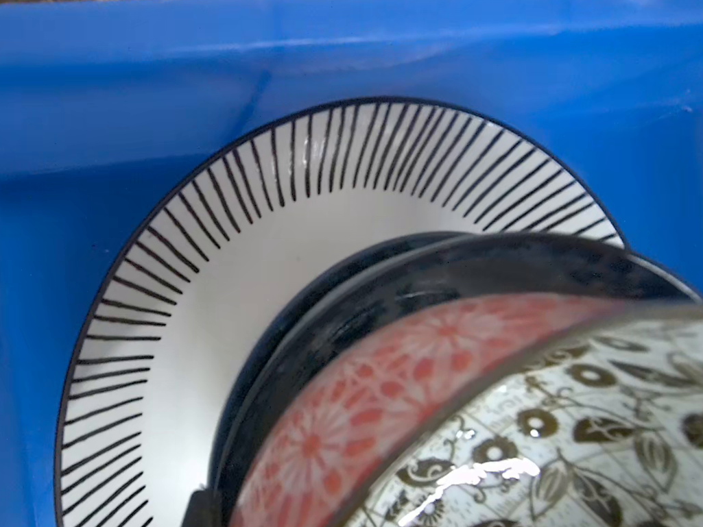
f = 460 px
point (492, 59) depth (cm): 14.2
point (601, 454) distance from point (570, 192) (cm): 7.8
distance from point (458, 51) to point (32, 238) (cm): 15.7
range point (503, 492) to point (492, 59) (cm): 11.1
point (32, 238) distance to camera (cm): 15.6
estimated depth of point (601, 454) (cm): 13.5
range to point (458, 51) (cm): 13.0
